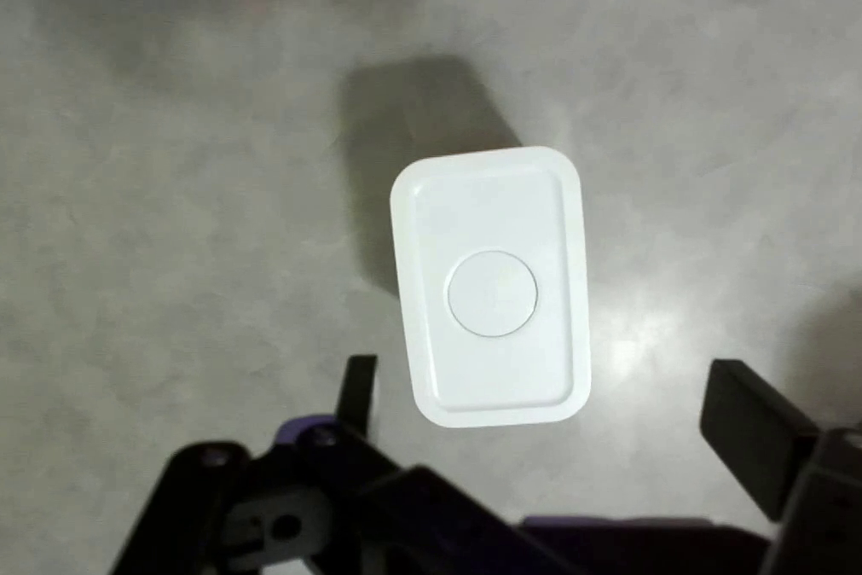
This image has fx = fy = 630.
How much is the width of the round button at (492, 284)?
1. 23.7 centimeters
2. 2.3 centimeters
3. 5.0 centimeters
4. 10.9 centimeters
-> 3
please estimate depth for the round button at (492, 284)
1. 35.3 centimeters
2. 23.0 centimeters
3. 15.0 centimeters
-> 1
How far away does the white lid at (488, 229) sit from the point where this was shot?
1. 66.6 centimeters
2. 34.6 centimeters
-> 2
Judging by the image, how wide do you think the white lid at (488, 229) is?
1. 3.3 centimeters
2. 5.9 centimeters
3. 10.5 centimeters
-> 3
